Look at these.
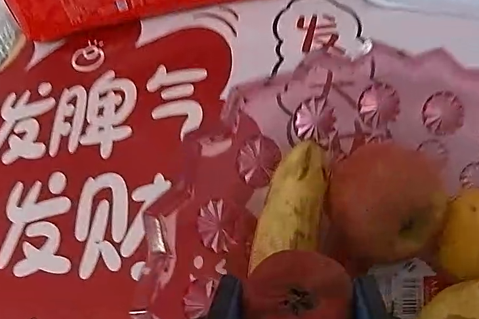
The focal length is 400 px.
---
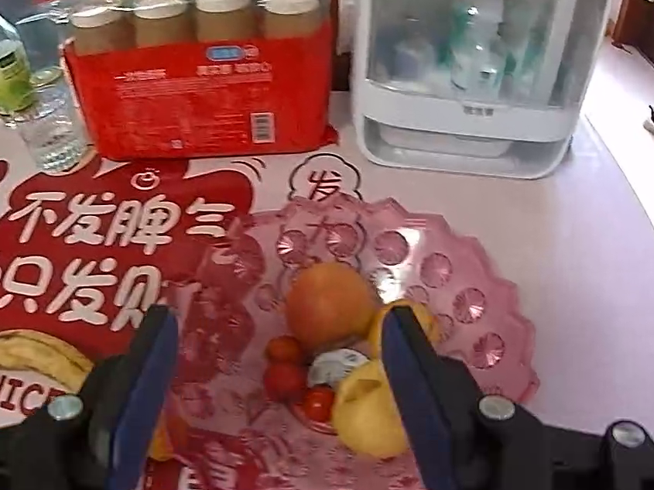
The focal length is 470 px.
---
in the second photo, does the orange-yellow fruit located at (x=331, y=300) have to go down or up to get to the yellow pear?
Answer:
down
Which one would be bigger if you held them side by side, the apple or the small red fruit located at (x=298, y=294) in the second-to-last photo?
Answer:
apple
